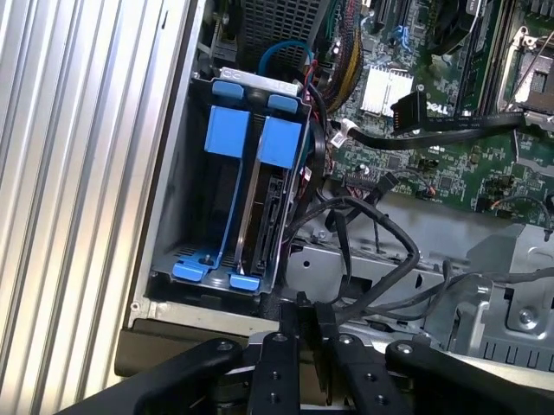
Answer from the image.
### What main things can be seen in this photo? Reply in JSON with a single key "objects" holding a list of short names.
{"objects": ["open computer case", "circuit board", "drive cage", "plastic caddies", "cables", "heatsink", "ridged metal surface", "robot gripper"]}

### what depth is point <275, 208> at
7.9 inches

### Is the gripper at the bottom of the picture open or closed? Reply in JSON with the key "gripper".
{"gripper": "closed"}

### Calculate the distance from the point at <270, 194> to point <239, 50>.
4.7 inches

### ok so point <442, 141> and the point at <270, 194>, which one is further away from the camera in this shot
point <442, 141>

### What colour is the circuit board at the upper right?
Green

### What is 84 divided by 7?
84 divided by 7 is 12.

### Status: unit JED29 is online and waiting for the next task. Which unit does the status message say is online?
JED29

